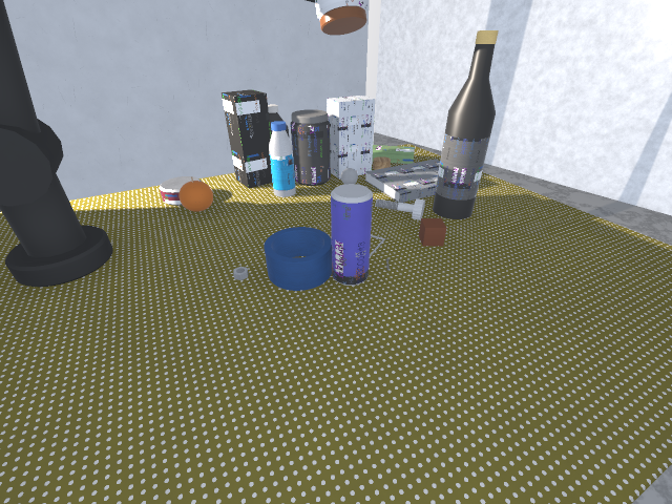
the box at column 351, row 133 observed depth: 78cm.
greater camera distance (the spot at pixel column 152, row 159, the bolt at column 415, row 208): The spot at pixel column 152, row 159.
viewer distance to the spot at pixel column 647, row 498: 99cm.
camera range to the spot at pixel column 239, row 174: 79cm.
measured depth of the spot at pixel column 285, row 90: 111cm.
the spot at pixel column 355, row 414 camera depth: 32cm.
